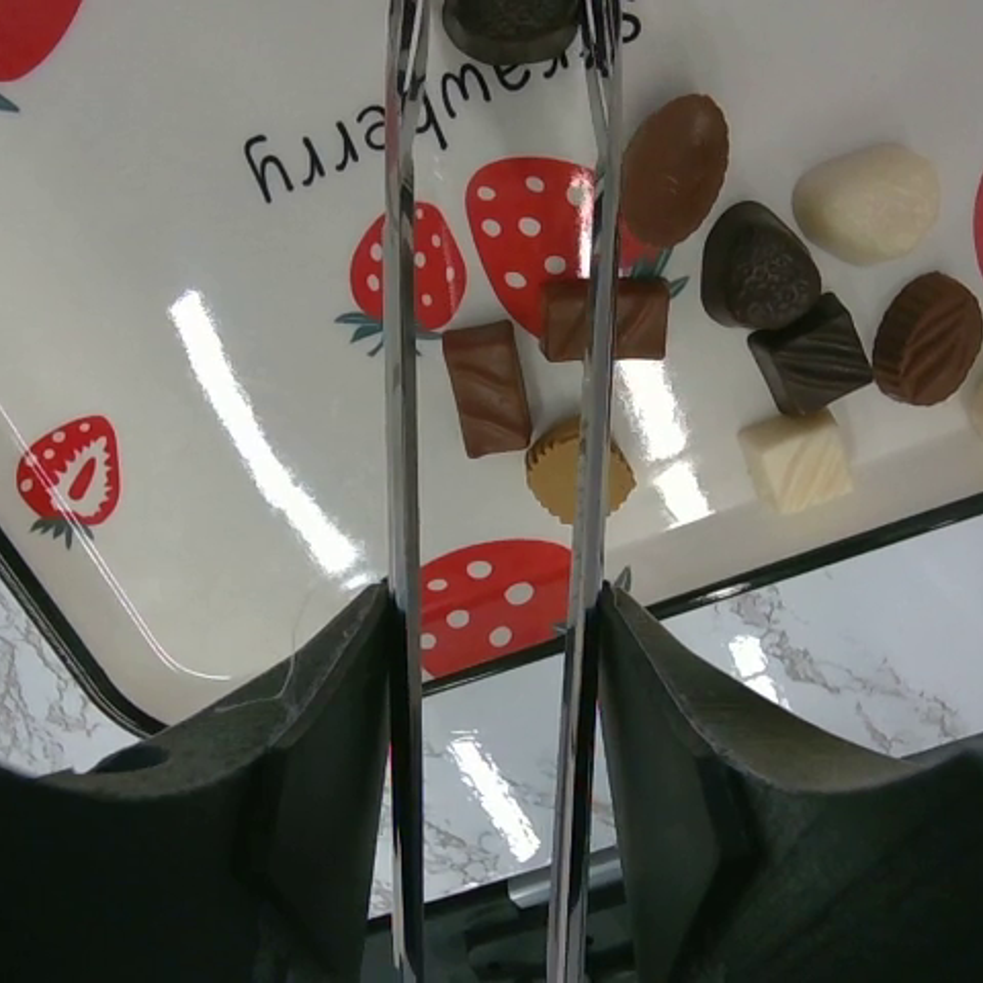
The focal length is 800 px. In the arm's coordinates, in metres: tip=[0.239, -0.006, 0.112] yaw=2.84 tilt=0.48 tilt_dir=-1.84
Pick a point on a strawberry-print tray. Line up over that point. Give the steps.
Strawberry-print tray: at (101, 308)
Spot straight below the gripper: (500, 450)
Gap right in the image ~ -0.114 m
Gap up in the image ~ 0.039 m
Image right, in the arm's axes = (cos(yaw), sin(yaw)) = (cos(2.84), sin(2.84)) = (-0.955, 0.297)
Image up, in the arm's axes = (-sin(yaw), cos(yaw)) = (-0.297, -0.955)
Move = gap right * image right + gap up * image up = -0.114 * (-0.955, 0.297) + 0.039 * (-0.297, -0.955) = (0.097, -0.071) m
New position = tip + move = (0.239, -0.006) + (0.097, -0.071) = (0.336, -0.077) m
Length of the move = sqrt(0.097**2 + (-0.071)**2) = 0.120 m
Already lined up (within 0.02 m)? 0.120 >= 0.02, so no
